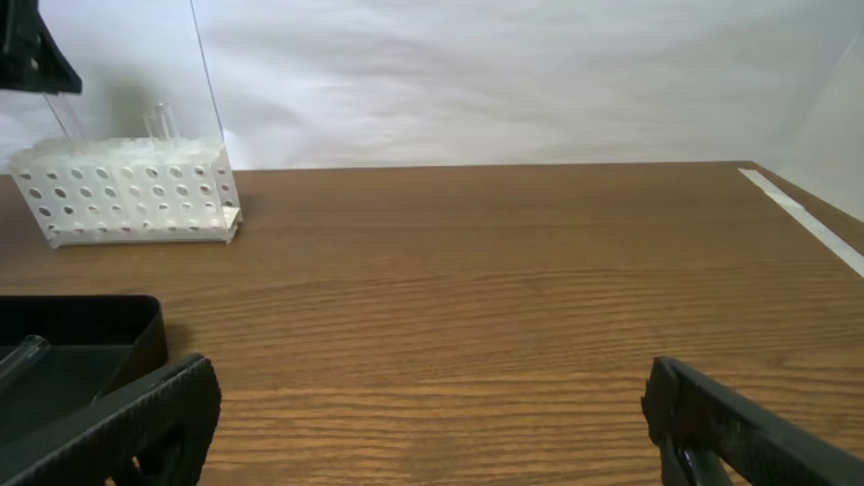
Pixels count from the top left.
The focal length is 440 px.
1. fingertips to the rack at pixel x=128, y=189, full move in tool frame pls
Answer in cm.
left 29.7 centimetres, down 7.8 centimetres and forward 32.1 centimetres
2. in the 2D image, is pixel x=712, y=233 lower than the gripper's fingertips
nope
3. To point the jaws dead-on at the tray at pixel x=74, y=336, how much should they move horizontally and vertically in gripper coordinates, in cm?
left 27.3 centimetres and down 14.4 centimetres
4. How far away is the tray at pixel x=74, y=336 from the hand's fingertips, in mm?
around 359 millimetres
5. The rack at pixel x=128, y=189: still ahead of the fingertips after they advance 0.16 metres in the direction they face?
yep
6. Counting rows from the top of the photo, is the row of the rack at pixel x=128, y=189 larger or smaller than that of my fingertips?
smaller
